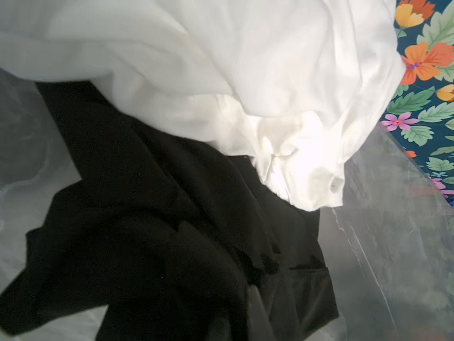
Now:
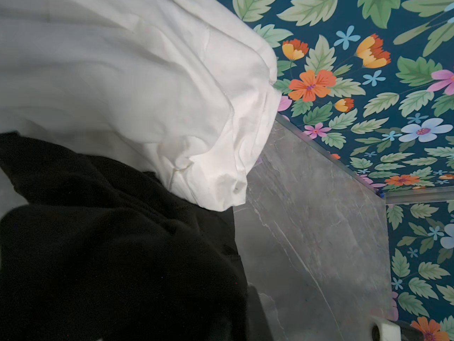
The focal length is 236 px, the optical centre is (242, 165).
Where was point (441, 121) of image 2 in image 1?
out of view
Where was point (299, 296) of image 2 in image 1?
[368, 313]
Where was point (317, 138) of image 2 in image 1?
[396, 130]
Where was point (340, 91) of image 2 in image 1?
[453, 73]
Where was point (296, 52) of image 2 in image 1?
[413, 17]
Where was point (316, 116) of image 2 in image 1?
[407, 103]
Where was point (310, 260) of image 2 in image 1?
[381, 273]
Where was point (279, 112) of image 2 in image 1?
hidden
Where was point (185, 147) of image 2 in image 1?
[298, 127]
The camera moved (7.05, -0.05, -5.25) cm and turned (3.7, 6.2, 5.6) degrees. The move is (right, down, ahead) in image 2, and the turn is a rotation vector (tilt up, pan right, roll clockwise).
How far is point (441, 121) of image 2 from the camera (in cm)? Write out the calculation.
Same point in image 1: out of view, so can't triangulate
Depth ≈ 45.2 cm
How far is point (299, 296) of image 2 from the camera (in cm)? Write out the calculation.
Same point in image 1: (368, 313)
Lens distortion: small, but non-square pixels can throw off triangulation
Depth ≈ 40.7 cm
